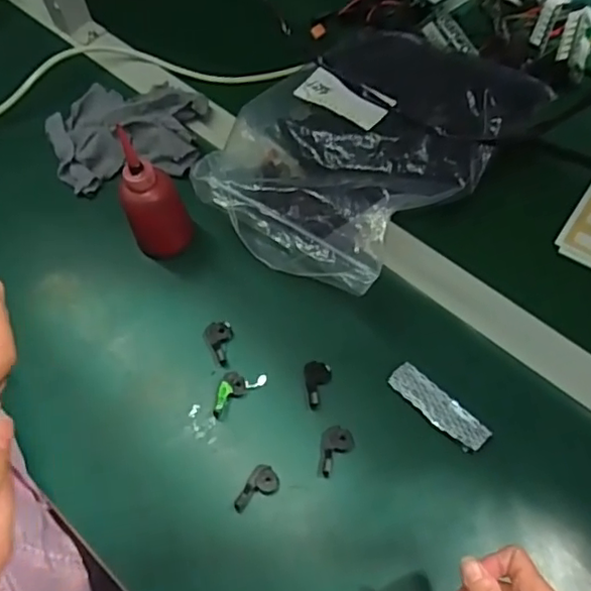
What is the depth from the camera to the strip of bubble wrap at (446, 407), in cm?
57.6
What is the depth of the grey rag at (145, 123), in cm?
76.6
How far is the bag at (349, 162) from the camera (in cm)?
69.0
